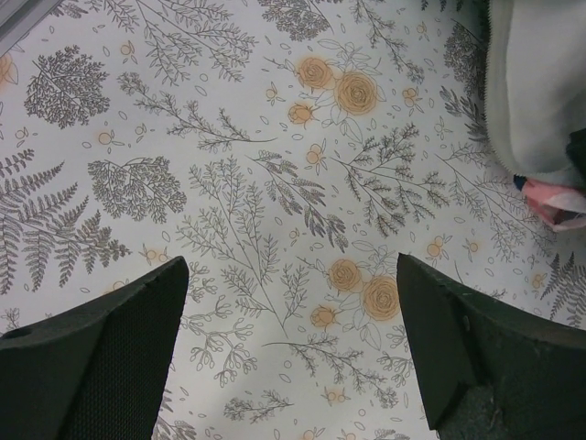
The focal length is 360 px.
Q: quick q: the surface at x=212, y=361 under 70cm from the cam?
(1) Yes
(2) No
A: 1
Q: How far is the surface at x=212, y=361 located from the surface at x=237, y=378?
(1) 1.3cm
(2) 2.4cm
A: 2
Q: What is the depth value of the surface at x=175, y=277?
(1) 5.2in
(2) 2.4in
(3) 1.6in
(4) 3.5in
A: 1
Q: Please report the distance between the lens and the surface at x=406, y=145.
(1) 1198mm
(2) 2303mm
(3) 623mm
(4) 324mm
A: 4
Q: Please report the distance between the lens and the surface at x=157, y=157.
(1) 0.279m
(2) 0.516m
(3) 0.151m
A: 1
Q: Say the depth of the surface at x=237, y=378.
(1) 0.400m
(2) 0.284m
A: 2
